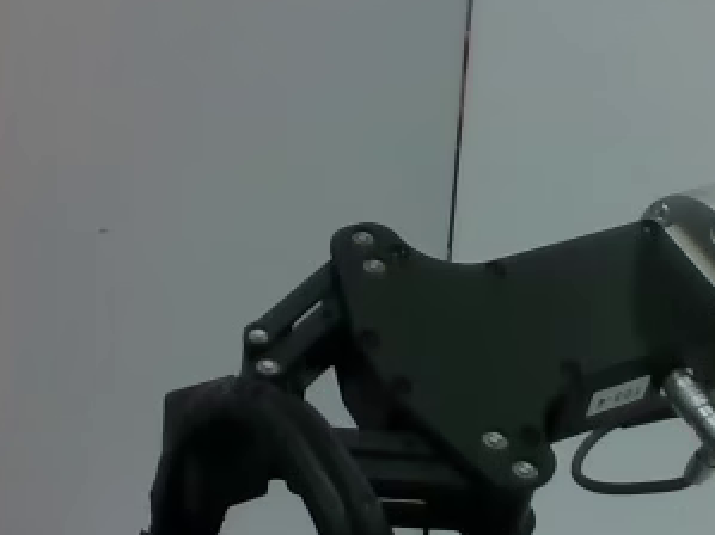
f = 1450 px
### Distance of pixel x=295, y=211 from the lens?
741 millimetres

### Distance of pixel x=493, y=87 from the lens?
885 millimetres

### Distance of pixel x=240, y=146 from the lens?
692 millimetres

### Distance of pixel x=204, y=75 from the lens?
661 millimetres

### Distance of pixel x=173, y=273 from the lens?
658 millimetres

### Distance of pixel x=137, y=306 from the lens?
638 millimetres

